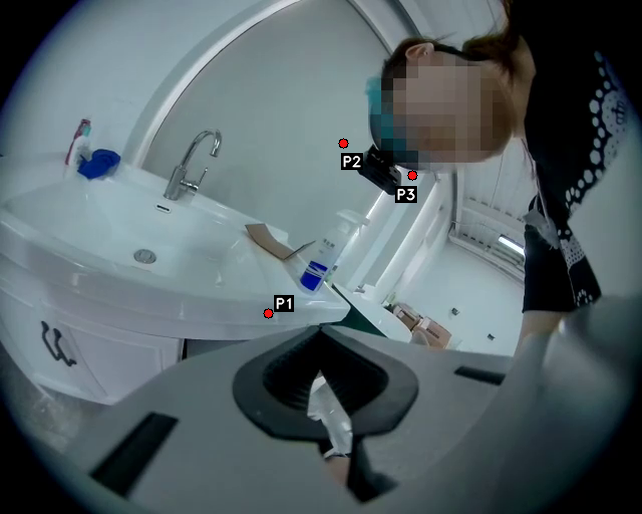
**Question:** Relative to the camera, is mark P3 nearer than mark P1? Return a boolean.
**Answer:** False

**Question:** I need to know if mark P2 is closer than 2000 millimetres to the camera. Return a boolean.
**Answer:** True

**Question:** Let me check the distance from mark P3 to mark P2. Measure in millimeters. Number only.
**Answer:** 817

